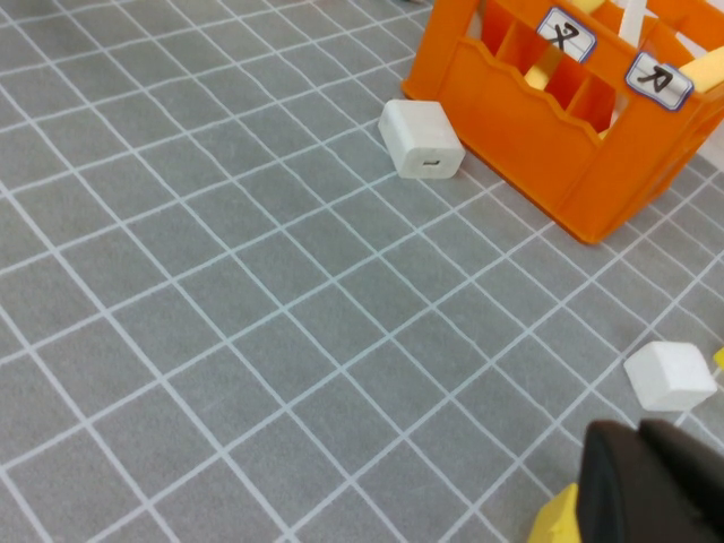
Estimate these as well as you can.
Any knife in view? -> No.
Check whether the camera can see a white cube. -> Yes.
